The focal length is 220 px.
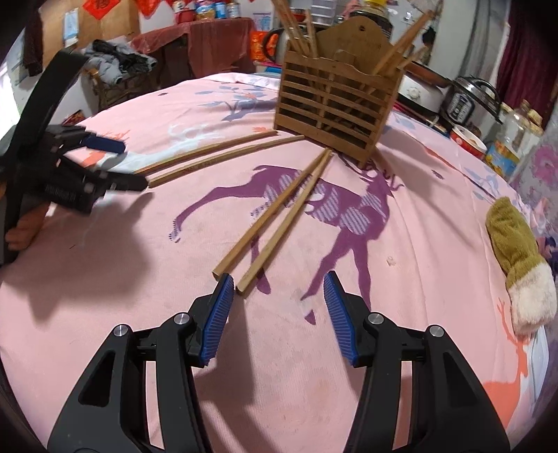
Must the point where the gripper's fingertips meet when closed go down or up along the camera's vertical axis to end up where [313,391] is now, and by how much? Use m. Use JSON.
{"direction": "down", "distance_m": 0.057}

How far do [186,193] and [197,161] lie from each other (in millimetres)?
50

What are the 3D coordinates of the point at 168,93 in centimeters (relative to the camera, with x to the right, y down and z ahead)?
(-26.7, -31.2, 39.7)

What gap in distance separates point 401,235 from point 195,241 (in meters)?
0.173

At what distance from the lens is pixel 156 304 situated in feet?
0.365

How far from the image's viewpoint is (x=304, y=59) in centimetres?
20.4

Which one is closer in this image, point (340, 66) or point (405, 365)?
point (405, 365)

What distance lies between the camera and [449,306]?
0.418ft

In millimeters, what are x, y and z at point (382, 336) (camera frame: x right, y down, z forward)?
(35, 39, 60)

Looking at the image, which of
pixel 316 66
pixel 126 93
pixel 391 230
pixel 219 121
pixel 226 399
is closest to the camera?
pixel 226 399

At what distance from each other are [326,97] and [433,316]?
0.252 meters

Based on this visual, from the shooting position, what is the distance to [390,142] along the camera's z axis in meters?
0.315

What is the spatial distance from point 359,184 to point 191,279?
0.187 metres

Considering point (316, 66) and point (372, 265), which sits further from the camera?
point (316, 66)

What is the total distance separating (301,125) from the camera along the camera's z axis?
26.5cm

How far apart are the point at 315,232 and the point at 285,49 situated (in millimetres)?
233

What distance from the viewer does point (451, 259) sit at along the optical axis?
161 millimetres

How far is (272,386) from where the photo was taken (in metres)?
0.091

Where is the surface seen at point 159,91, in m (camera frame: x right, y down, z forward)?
(-0.315, -0.345, 0.418)

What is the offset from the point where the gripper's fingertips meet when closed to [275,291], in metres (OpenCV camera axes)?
(-0.004, 0.007, 0.001)

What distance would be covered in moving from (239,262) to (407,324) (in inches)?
4.99

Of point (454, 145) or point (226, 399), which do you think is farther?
point (454, 145)

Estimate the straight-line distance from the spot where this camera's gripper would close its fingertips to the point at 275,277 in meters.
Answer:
0.009

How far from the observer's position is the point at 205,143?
0.774ft

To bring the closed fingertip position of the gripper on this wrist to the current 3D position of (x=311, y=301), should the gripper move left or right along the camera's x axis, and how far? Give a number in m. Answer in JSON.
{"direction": "right", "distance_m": 0.019}

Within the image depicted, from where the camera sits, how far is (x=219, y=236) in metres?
0.152

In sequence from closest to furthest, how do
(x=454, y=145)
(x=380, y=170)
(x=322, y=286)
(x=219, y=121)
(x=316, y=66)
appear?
(x=322, y=286), (x=316, y=66), (x=380, y=170), (x=219, y=121), (x=454, y=145)
